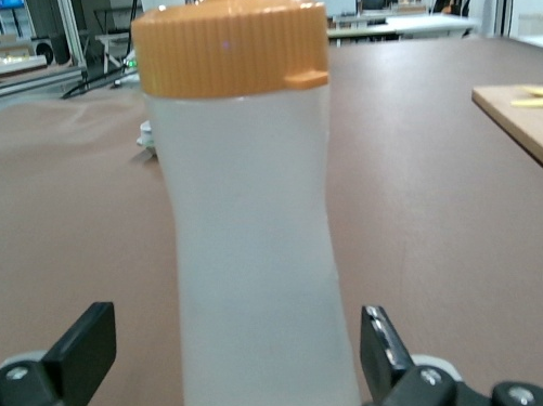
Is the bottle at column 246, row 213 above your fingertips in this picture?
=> yes
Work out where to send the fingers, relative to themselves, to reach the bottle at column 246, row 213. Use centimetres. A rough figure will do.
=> right: 0 cm, up: 5 cm and back: 5 cm
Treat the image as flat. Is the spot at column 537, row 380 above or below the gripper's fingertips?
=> below
